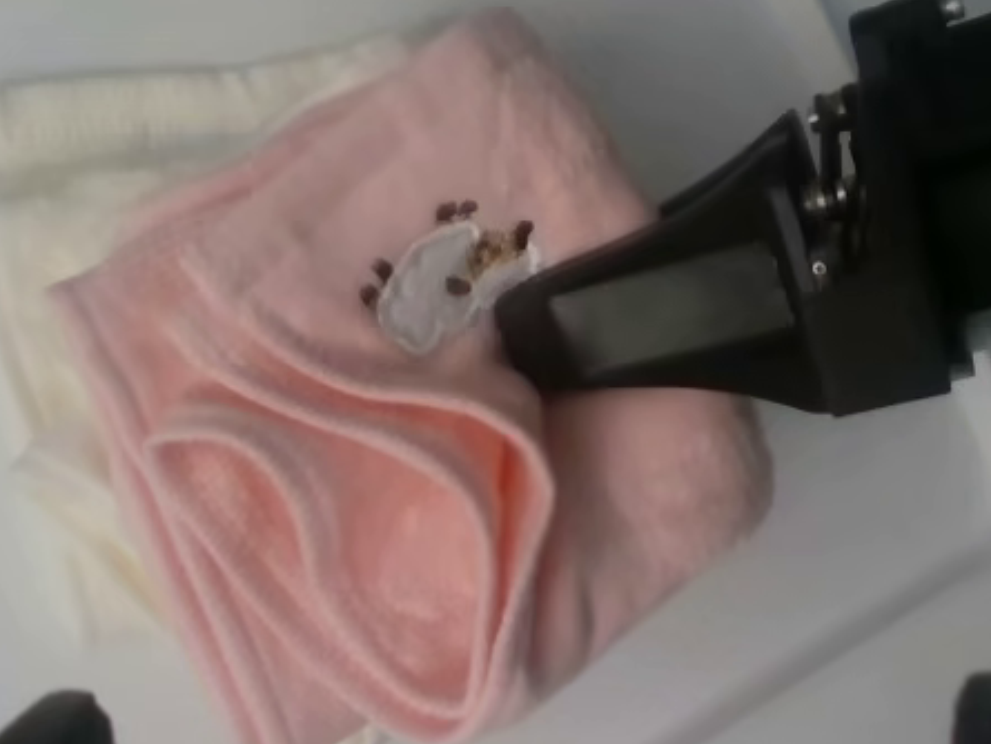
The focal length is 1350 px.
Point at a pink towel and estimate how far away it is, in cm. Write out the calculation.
Position in the image: (399, 544)
Opposite edges: (257, 155), (567, 678)
Size in the image = √((567 - 257)² + (678 - 155)²) = 608 px
True size ≈ 12.6 cm
Depth = focal length × true size / size in the image = 1350 × 12.6 / 608 = 28.0 cm
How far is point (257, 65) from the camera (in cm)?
35.4
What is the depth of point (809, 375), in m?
0.25
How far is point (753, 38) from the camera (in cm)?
40.5
